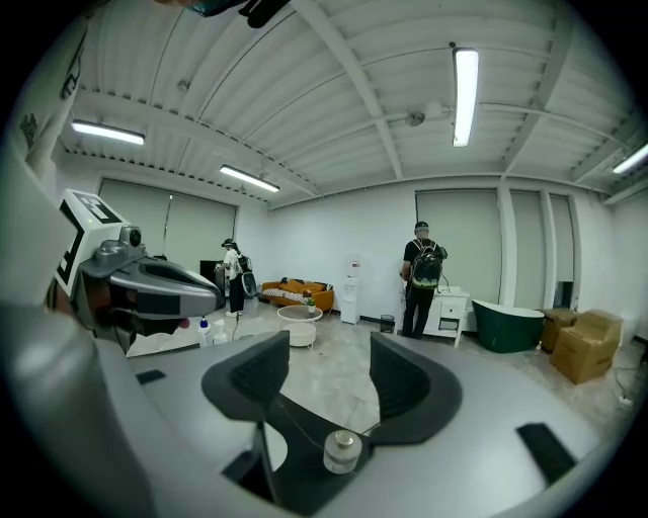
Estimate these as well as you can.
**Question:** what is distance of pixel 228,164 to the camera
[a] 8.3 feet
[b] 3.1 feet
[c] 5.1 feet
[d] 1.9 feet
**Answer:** [a]

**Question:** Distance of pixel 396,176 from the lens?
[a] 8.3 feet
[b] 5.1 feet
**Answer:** [a]

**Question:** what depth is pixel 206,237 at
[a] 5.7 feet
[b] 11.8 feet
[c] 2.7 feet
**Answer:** [b]

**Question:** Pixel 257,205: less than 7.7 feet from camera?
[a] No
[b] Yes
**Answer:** [a]

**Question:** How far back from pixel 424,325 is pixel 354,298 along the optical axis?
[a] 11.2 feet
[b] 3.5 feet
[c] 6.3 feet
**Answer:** [b]

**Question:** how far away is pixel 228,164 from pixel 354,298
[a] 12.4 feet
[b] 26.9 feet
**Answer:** [a]

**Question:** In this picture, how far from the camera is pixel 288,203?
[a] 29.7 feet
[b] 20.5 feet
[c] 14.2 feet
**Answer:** [c]

